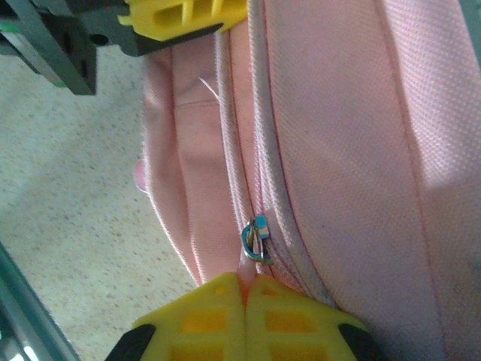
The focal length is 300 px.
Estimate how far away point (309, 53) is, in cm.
8.6
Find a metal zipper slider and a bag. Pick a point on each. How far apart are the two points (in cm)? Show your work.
Metal zipper slider: pixel (256, 232), depth ≈ 8.7 cm
Bag: pixel (340, 133), depth ≈ 8.1 cm
Offset across the image ≈ 3.6 cm
Depth offset = 8.7 − 8.1 = 0.6 cm
Total distance = √(offset across the image² + depth offset²) = √(3.6² + 0.6²) = 3.6 cm
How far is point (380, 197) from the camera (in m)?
0.08
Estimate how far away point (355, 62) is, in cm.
8.5
